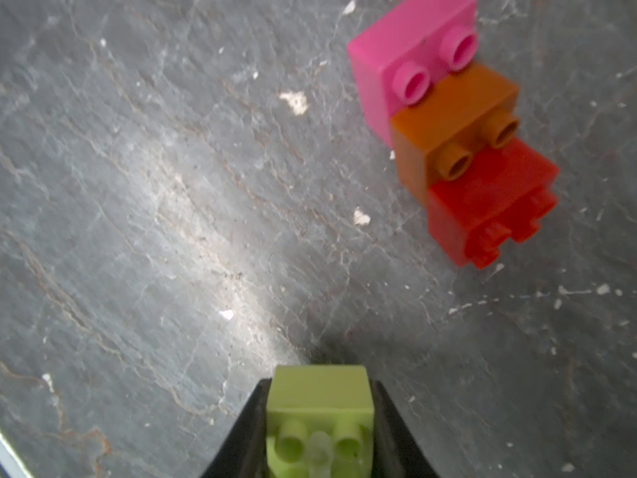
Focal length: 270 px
Point x=313, y=229 has a depth from the camera of 0.116 metres.
Relative to the camera, point x=284, y=222 sits at a depth of 0.116 metres.
Seen from the camera, point x=262, y=338 lies at a depth of 0.123 metres.
